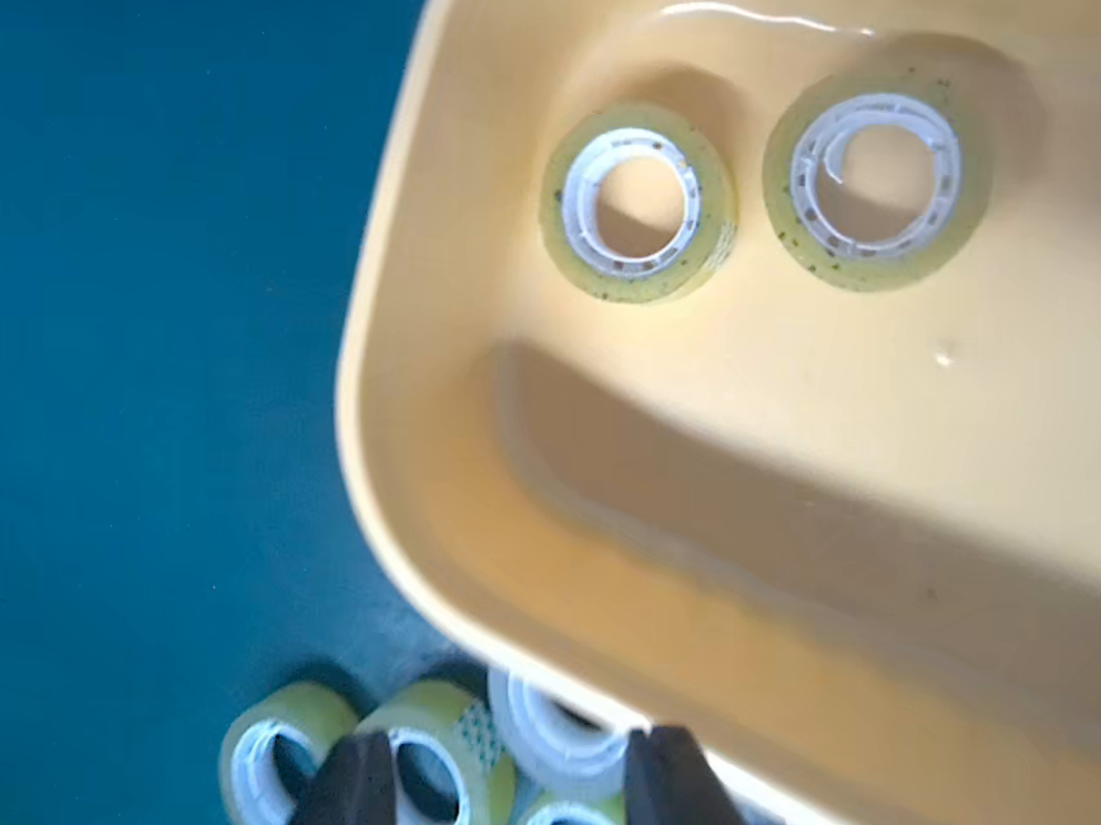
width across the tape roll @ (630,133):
4.4 cm
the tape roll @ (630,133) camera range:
19.9 cm
